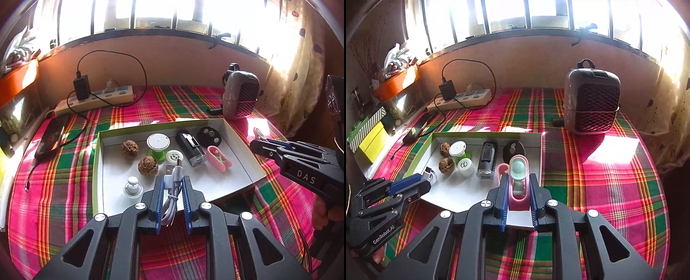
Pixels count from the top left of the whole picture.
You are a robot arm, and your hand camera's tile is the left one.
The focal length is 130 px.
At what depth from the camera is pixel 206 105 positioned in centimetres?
37.4

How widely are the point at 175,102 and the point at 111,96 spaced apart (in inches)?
7.12

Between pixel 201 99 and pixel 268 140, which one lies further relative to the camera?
pixel 201 99

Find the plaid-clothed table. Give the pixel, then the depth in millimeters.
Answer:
(64, 164), 182 millimeters

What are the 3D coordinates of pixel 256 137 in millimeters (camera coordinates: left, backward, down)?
(-114, -152, -13)

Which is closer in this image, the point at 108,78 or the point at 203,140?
the point at 203,140

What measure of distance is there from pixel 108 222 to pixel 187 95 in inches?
16.41

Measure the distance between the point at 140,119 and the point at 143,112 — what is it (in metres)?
0.028

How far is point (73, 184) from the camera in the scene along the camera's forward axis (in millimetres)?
161

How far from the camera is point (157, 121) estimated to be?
28.7 cm

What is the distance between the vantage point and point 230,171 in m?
0.208

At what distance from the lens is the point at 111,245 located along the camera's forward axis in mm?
57

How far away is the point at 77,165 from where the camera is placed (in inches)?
7.24

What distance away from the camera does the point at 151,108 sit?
12.96 inches

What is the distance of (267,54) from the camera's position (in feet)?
1.389

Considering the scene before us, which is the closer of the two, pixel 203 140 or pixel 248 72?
pixel 203 140

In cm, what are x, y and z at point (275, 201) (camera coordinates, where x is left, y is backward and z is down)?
(-18.3, -16.6, 9.8)

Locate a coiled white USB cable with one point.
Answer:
(172, 190)

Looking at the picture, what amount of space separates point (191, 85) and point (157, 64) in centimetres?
15.7
